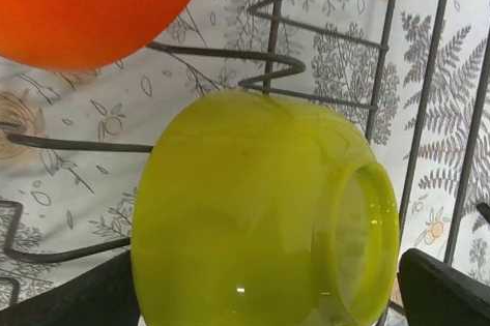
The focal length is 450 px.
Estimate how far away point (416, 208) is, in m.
0.287
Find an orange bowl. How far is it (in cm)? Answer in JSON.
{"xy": [60, 7], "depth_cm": 10.1}
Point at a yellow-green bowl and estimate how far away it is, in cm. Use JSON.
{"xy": [264, 219], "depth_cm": 12.6}
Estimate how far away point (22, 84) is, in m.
0.183
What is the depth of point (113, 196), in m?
0.207
